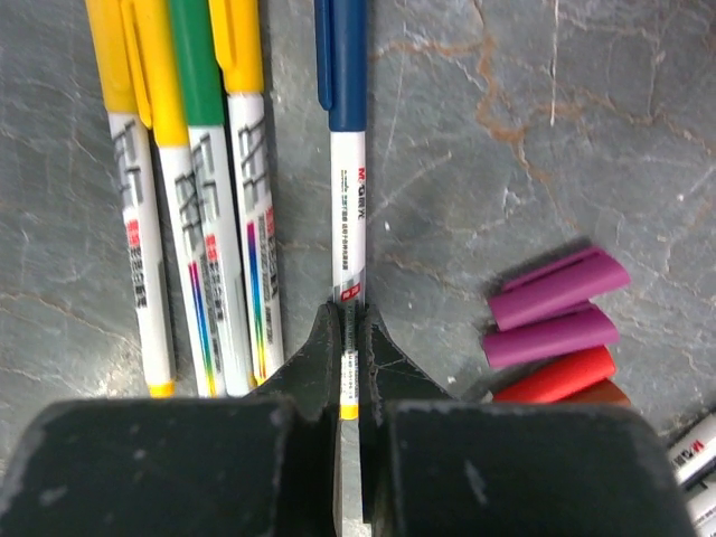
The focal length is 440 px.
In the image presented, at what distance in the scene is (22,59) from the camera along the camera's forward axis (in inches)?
5.08

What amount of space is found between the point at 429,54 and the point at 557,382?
112 mm

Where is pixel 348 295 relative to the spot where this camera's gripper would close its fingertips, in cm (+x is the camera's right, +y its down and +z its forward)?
(-0.1, -0.9, -1.1)

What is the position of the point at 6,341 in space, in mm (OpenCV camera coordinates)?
(-134, 28, 165)

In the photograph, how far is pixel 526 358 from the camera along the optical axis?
0.14 m

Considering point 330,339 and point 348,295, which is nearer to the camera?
point 330,339

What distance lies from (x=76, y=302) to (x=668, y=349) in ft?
0.69

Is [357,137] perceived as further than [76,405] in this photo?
Yes

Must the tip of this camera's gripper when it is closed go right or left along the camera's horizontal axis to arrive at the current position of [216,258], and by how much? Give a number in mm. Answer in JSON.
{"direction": "left", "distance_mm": 42}

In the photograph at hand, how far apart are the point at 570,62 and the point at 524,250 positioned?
56 millimetres

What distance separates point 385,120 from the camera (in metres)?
0.13

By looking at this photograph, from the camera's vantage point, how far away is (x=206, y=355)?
0.15 m

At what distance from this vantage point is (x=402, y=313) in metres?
0.15

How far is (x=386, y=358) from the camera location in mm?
97

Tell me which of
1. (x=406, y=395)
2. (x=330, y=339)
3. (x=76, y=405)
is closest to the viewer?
(x=76, y=405)

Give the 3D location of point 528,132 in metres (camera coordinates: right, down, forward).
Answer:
(0.050, -0.040, 0.128)

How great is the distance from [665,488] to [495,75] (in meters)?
0.12

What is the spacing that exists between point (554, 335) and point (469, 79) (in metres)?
0.08

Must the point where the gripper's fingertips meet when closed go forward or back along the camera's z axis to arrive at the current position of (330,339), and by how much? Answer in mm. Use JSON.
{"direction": "back", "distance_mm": 40}

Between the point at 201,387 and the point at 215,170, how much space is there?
0.08m

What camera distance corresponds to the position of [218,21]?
0.11 metres

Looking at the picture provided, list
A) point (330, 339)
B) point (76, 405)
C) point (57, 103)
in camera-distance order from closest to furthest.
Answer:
point (76, 405) < point (330, 339) < point (57, 103)

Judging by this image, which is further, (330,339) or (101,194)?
(101,194)

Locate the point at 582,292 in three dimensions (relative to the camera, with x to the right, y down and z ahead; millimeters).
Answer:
(69, 7, 134)

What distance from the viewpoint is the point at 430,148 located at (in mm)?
131

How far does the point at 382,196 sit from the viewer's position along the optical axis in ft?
0.45

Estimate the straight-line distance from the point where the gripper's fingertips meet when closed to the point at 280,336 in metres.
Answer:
0.03
